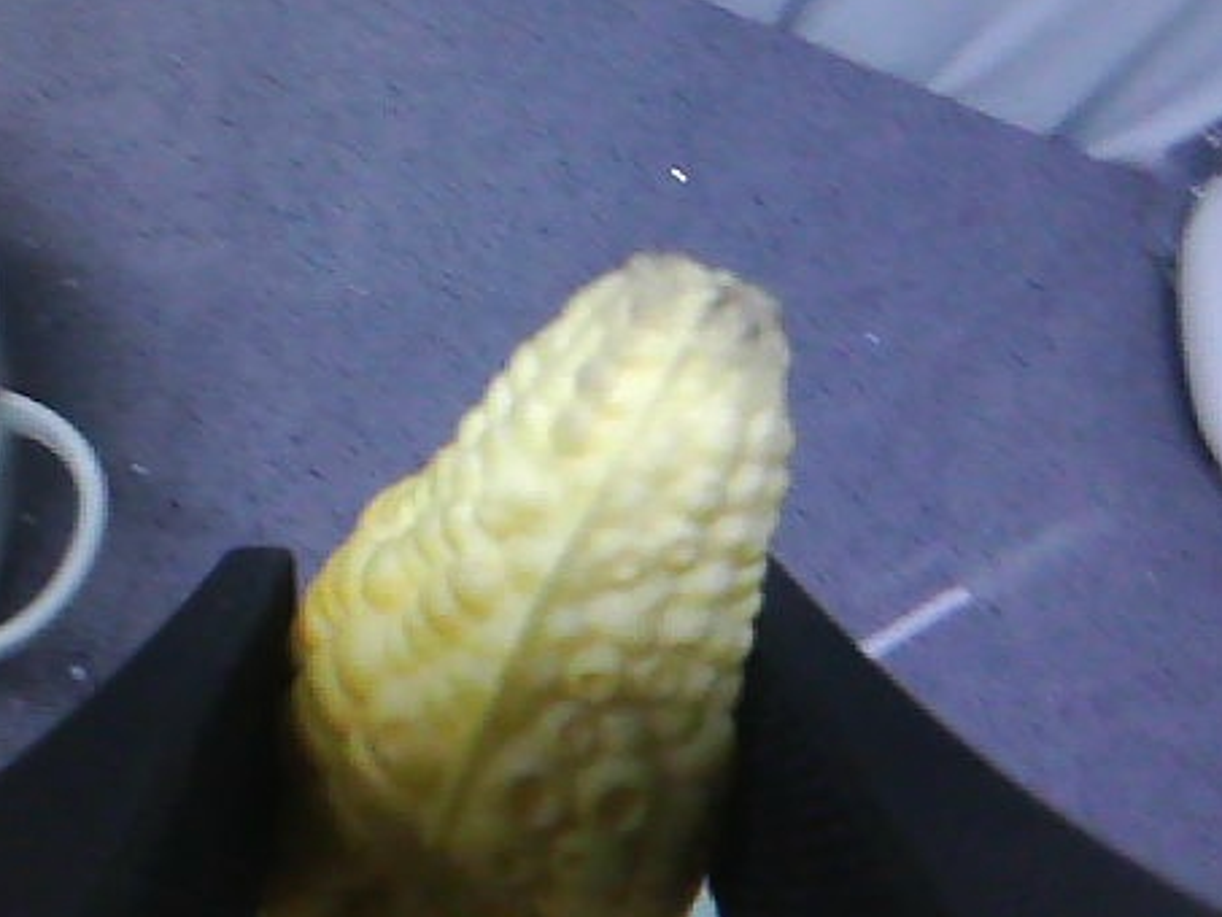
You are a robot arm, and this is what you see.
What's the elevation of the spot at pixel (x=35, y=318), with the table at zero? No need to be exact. Its height is 0 centimeters.
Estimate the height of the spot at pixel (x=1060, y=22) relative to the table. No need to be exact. It's 8 centimeters up.
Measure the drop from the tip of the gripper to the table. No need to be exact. I'd estimate 34 centimeters.
